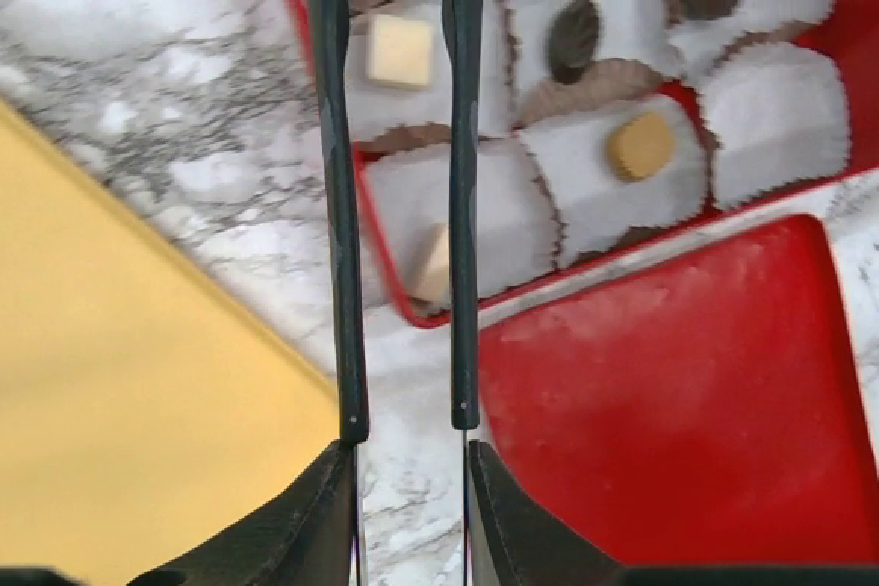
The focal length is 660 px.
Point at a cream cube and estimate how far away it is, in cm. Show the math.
Pixel: (398, 59)
Endpoints: (369, 48), (431, 54)
Size in pixels = sqrt((431 - 369)^2 + (54 - 48)^2) = 62 px
Actual size: about 2.7 cm
Depth = focal length * actual size / size in pixels = 660 * 2.7 / 62 = 28.7 cm
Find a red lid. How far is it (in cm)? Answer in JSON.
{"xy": [675, 412], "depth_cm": 35.0}
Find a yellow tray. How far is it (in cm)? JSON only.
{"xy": [123, 412], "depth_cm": 30.3}
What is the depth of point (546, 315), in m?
0.329
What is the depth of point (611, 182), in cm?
32.2
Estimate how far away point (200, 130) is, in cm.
29.2
